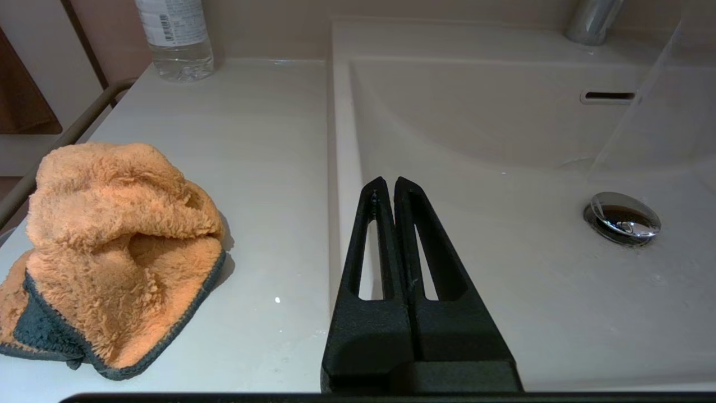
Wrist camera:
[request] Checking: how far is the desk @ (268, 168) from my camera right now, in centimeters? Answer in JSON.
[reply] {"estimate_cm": 33.4}
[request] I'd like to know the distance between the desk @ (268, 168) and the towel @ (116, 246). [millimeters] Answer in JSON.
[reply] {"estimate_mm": 164}
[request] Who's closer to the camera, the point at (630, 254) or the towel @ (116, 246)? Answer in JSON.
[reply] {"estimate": "towel @ (116, 246)"}
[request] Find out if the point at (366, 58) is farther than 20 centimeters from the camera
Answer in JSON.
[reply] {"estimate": true}
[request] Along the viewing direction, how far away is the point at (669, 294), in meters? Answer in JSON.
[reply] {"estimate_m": 0.289}
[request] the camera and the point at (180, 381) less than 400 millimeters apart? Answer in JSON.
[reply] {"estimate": true}
